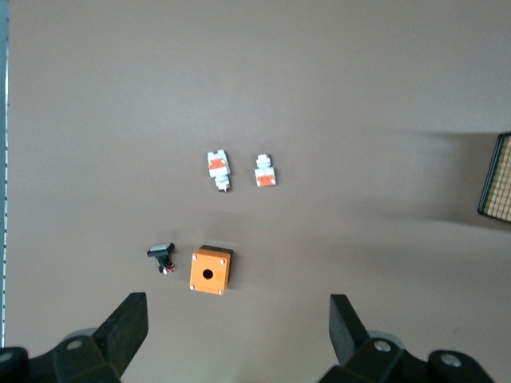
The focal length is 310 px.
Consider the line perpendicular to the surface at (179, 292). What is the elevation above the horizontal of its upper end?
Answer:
Around 90 deg
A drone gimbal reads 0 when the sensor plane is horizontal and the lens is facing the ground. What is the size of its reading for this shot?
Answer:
Around 10 deg
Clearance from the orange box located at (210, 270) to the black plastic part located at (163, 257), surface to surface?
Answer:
Around 6.5 cm
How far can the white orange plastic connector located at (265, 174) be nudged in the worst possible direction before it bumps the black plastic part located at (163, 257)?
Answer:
Around 23.5 cm
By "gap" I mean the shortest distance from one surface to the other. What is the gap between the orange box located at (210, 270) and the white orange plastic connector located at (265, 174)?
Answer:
Around 15.3 cm
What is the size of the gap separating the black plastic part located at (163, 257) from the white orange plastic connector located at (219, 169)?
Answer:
Around 16.8 cm
